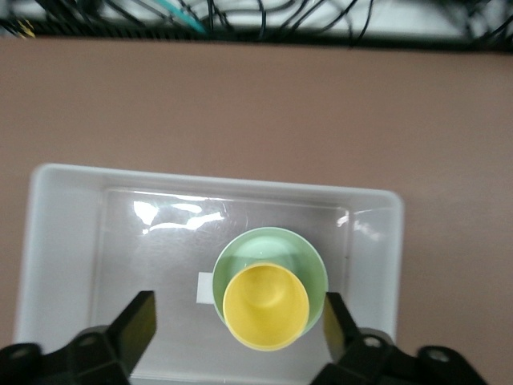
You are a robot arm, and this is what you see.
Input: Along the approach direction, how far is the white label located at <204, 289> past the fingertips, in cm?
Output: 19.2 centimeters.
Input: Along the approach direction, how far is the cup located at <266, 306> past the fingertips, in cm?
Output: 17.4 centimeters.
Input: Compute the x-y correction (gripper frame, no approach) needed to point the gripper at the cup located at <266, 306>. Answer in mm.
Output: Right by 18 millimeters, down by 76 millimeters.
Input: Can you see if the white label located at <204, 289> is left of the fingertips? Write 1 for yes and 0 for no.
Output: 1
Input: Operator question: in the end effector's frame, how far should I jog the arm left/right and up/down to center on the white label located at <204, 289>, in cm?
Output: Left by 5.3 centimeters, down by 6.3 centimeters.
